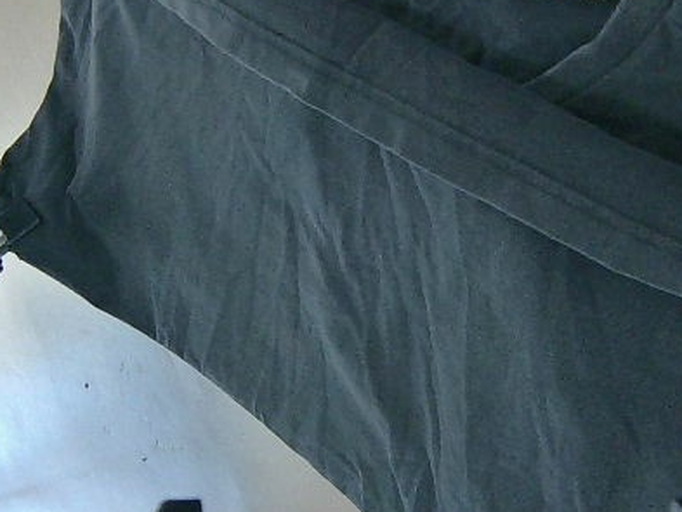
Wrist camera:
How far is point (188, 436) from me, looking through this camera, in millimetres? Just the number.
628

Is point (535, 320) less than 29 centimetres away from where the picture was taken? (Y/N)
N

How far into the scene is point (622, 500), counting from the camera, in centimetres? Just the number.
36.1

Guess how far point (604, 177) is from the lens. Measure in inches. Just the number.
12.3

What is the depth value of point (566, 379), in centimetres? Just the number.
36.4

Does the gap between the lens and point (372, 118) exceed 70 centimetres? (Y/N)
N

